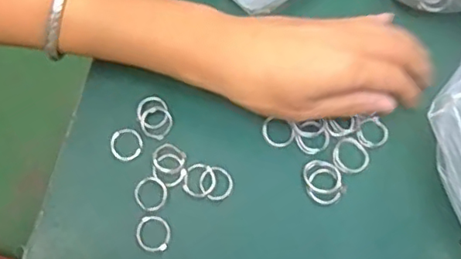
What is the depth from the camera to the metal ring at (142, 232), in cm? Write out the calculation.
Opposite edges: (153, 215), (153, 252)
Actual size parallel to the image plane ≈ 2.3 cm
Size in the image = 252 - 215 = 37 px
Focal length ≈ 560 px
Distance from the camera = focal length * actual size / size in the image = 560 * 2.3 / 37 = 34.8 cm
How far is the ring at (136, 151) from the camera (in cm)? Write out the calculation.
Opposite edges: (109, 145), (143, 145)
Actual size parallel to the image plane ≈ 2.2 cm
Size in the image = 143 - 109 = 34 px
Distance from the camera = focal length * actual size / size in the image = 560 * 2.2 / 34 = 36.2 cm
